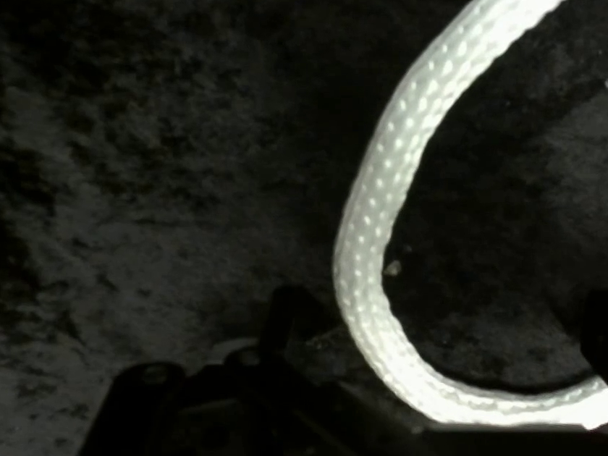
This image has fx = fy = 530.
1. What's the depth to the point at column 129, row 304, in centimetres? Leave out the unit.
16.1
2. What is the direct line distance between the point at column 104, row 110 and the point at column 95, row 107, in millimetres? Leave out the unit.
2
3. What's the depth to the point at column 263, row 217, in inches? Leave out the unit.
5.9
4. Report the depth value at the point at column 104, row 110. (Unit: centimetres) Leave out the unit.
14.1
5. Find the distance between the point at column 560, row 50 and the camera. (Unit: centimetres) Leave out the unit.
13.1
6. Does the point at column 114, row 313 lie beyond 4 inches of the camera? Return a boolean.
True
